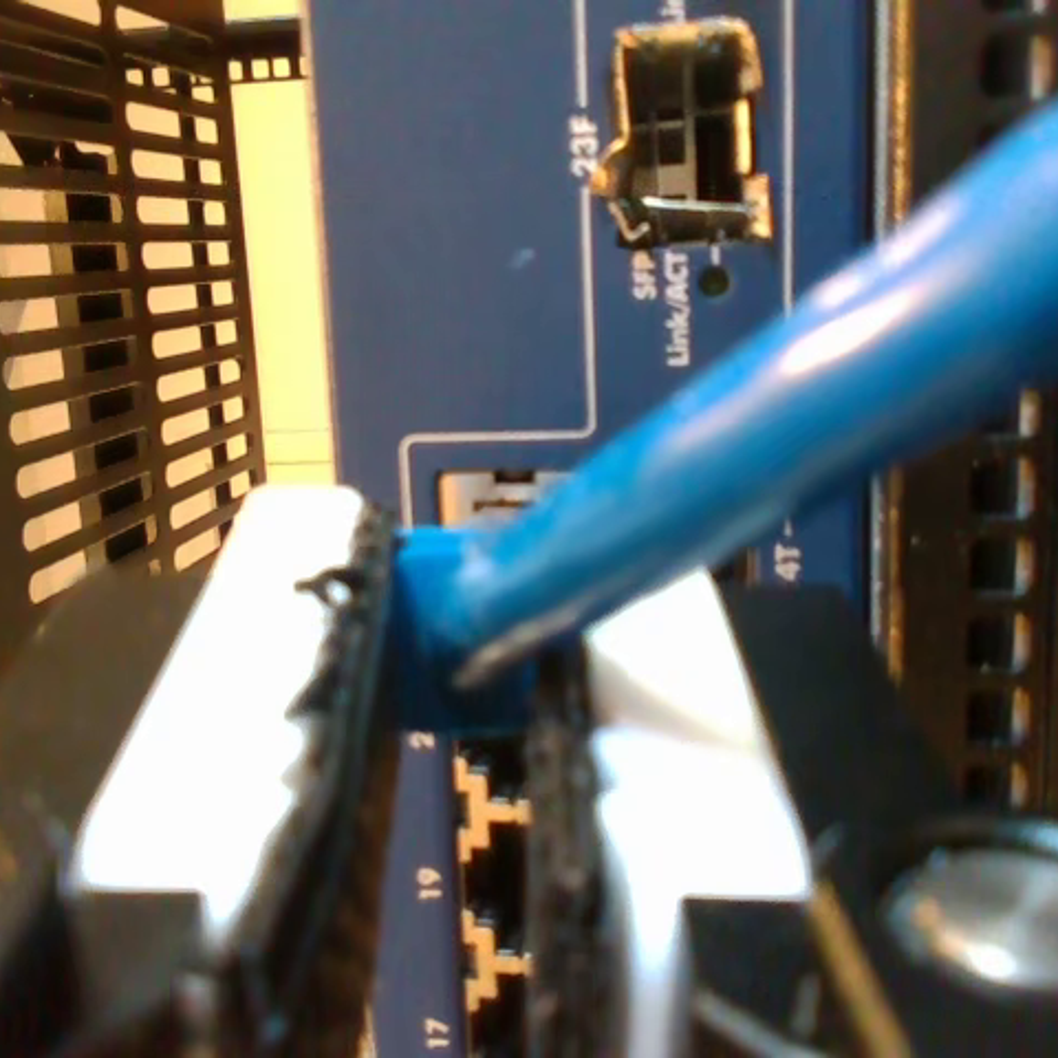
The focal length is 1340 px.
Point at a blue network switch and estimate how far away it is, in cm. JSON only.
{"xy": [503, 336], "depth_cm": 10.8}
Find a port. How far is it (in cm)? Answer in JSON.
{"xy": [679, 181], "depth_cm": 10.3}
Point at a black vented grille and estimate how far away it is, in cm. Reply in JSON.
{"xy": [102, 109], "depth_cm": 39.4}
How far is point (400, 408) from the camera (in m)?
0.111
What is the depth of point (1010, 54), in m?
0.090
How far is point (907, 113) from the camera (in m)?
0.092
